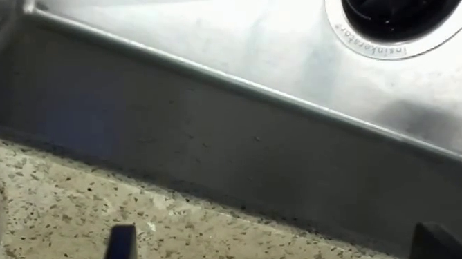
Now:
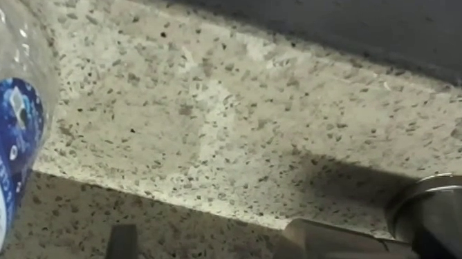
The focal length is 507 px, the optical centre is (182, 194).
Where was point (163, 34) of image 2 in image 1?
[89, 189]
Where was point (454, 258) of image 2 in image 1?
on the gripper
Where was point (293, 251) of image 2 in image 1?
out of view
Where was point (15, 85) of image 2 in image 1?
out of view
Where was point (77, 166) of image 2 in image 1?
out of view
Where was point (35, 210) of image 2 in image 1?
out of view
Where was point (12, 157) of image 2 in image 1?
out of view
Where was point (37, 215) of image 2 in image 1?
out of view
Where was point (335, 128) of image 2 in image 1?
out of view
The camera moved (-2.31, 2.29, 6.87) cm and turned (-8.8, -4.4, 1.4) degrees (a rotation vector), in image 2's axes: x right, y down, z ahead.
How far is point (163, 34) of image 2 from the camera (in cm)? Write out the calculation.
In image 1: (89, 189)
Lens distortion: small
Corrected for the turn = (89, 189) rotated by (8.8, 4.4, -1.4) degrees = (127, 113)
Parallax in y = 113 - 34 = 79 px
Pixels from centre = 113 - 194 = -81 px
Depth = (focal length * move down - pixels from centre * move ahead) / parallax = (507 * 2.29 - (-81) * 6.87) / 79 = (1161.03 - (-556.47)) / 79 = 1717.5 / 79 = 21.7 cm
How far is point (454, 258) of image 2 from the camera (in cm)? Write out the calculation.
In image 1: it moves with the camera, so can't triangulate
Estimated depth ≈ 13.6 cm
